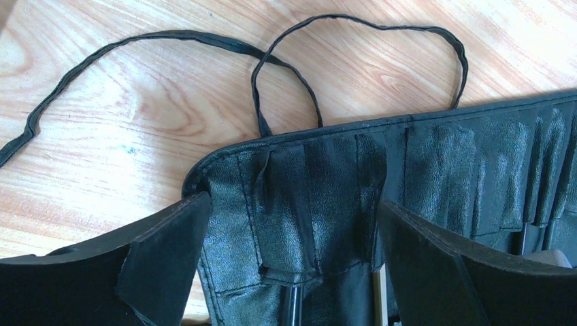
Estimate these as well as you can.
Prompt: depth from camera for the spot at pixel (268, 291)
Give it in mm.
Response: 174 millimeters

Prompt: depth from camera for the case at (327, 176)
Give it in mm.
Response: 160 millimeters

Prompt: depth from camera for the spot at pixel (177, 142)
Give it in mm.
Response: 141 millimeters

Prompt: depth from camera for the spot at pixel (436, 159)
Give it in mm.
Response: 172 millimeters

Prompt: depth from camera for the spot at pixel (338, 139)
Give it in mm.
Response: 155 millimeters

Prompt: depth from camera for the spot at pixel (523, 172)
Give it in mm.
Response: 192 millimeters

Prompt: need distance the spot at pixel (436, 159) to the case at (327, 176)
Give it in mm.
Response: 67 millimeters

